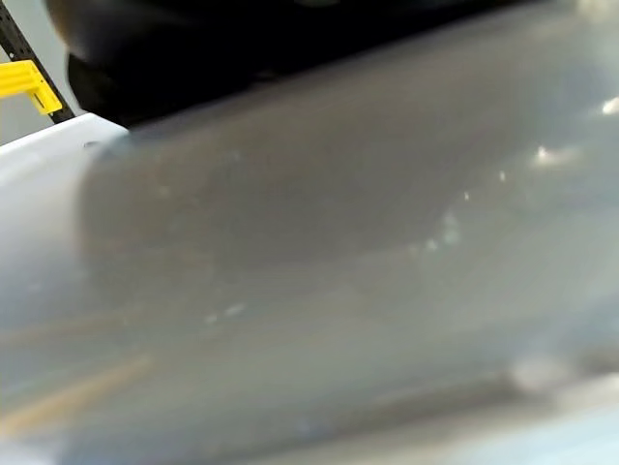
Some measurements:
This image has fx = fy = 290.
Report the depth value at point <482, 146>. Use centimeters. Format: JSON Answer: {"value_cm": 14.8}
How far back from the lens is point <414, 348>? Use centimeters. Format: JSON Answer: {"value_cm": 11.9}
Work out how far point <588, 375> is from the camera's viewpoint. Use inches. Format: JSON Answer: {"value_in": 4.1}
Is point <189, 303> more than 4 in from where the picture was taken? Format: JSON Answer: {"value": true}
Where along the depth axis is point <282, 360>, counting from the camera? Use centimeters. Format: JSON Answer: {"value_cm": 13.2}
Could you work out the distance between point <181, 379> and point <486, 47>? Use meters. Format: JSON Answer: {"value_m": 0.226}
